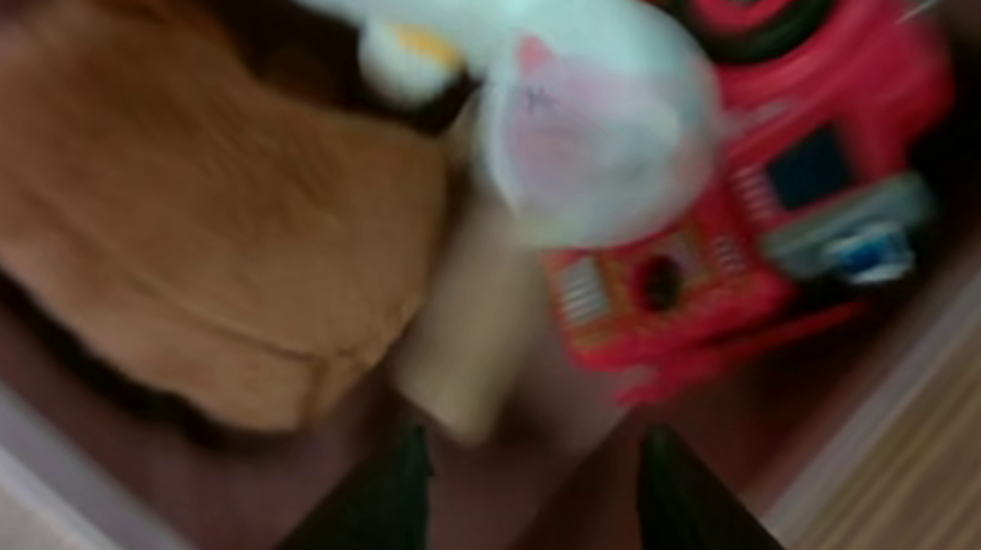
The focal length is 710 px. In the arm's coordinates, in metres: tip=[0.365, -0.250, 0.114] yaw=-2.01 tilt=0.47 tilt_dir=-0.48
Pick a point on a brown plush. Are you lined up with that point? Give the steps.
Brown plush: pixel (205, 214)
Where the gripper would land: (526, 324)
Error right in the image ≈ -0.063 m
Error up in the image ≈ 0.032 m
Image right, in the arm's axes = (cos(yaw), sin(yaw)) = (cos(-2.01), sin(-2.01)) = (-0.425, -0.905)
Image up, in the arm's axes = (-sin(yaw), cos(yaw)) = (0.905, -0.425)
Move = error right × image right + error up × image up = -0.063 × (-0.425, -0.905) + 0.032 × (0.905, -0.425) = (0.056, 0.043) m
Target = tip + move = (0.365, -0.250) + (0.056, 0.043) = (0.421, -0.207) m
Length of the move = √(0.056² + 0.043²) = 0.071 m
Lined up (within 0.02 m)? 0.071 ≥ 0.02, so no
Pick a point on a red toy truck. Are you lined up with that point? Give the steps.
Red toy truck: pixel (795, 9)
Where the gripper would land: (526, 324)
Error right in the image ≈ 0.050 m
Error up in the image ≈ 0.073 m
Image right, in the arm's axes = (cos(yaw), sin(yaw)) = (cos(-2.01), sin(-2.01)) = (-0.425, -0.905)
Image up, in the arm's axes = (-sin(yaw), cos(yaw)) = (0.905, -0.425)
Move = error right × image right + error up × image up = 0.050 × (-0.425, -0.905) + 0.073 × (0.905, -0.425) = (0.045, -0.076) m
Target = tip + move = (0.365, -0.250) + (0.045, -0.076) = (0.410, -0.326) m
Length of the move = √(0.045² + (-0.076)²) = 0.088 m
Lined up (within 0.02 m)? 0.088 ≥ 0.02, so no
